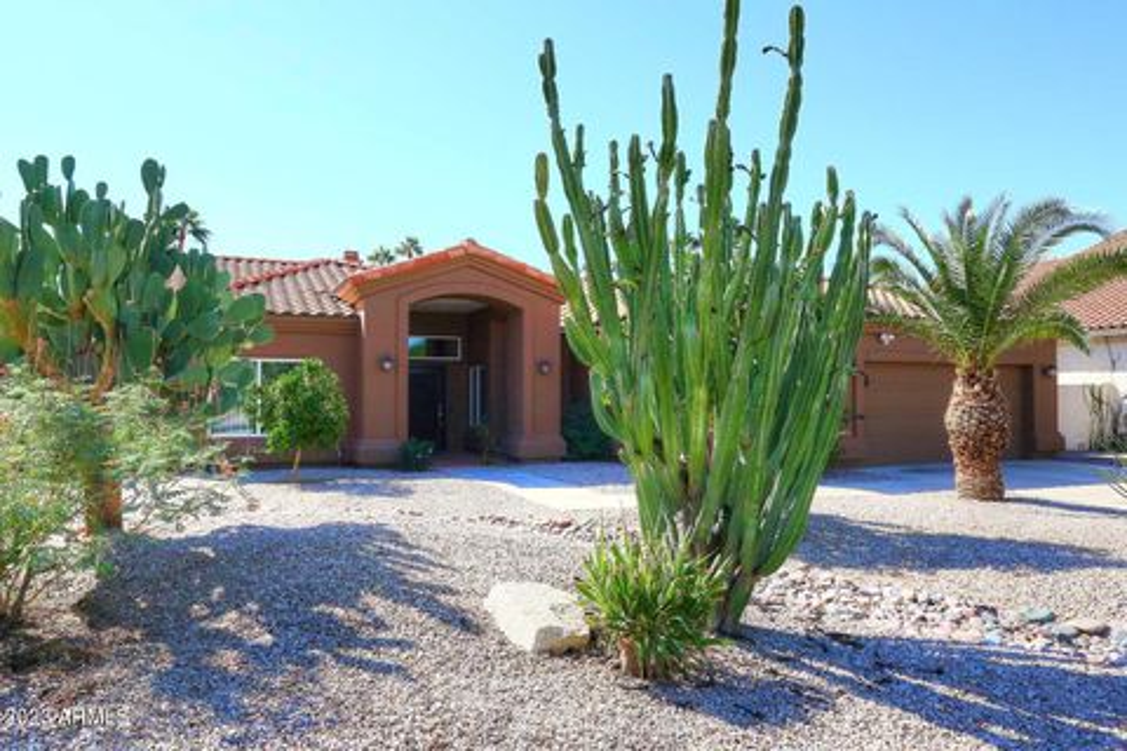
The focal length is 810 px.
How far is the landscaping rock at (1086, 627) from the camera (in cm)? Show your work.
Opposite edges: (1068, 623), (1110, 631)
Real size ≈ 36.8 cm
Size in the image = sqrt((1110 - 1068)^2 + (631 - 623)^2) = 43 px
Depth = focal length * real size / size in the image = 810 * 36.8 / 43 = 693.2 cm
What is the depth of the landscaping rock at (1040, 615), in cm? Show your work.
Opposite edges: (1020, 616), (1056, 616)
Real size ≈ 32.2 cm
Size in the image = 1056 - 1020 = 36 px
Depth = focal length * real size / size in the image = 810 * 32.2 / 36 = 724.5 cm
